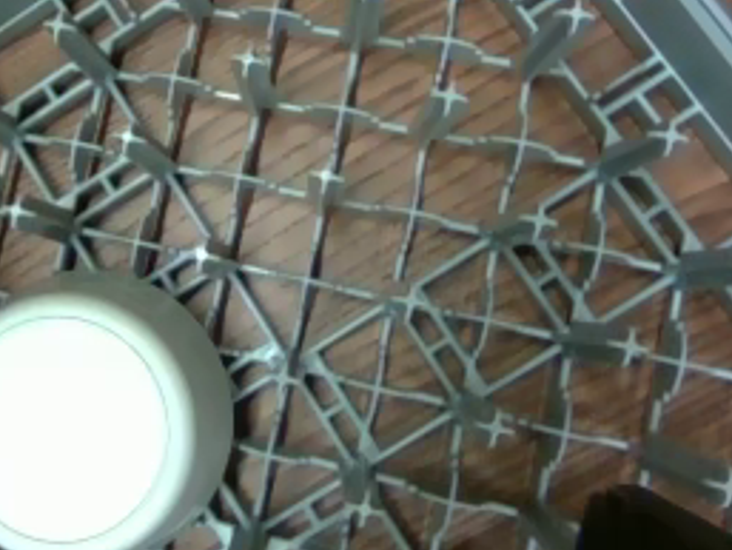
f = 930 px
* **the point at (442,178) vs the bowl near (69,431) nearer:** The bowl near (69,431).
* **the point at (568,383) camera distance:** 43.1 cm.
* **the rack near (522,112) depth estimate:** 42.9 cm.
* **range to the point at (377,223):** 42.9 cm.
* **the point at (377,223)–the point at (442,178) distance:** 3.5 cm.
* **viewer distance to the point at (115,531):** 33.0 cm.
* **the rack near (522,112) ↔ the bowl near (69,431) distance:** 23.9 cm.
* **measured distance the point at (639,403) to the point at (69,121):** 27.9 cm.
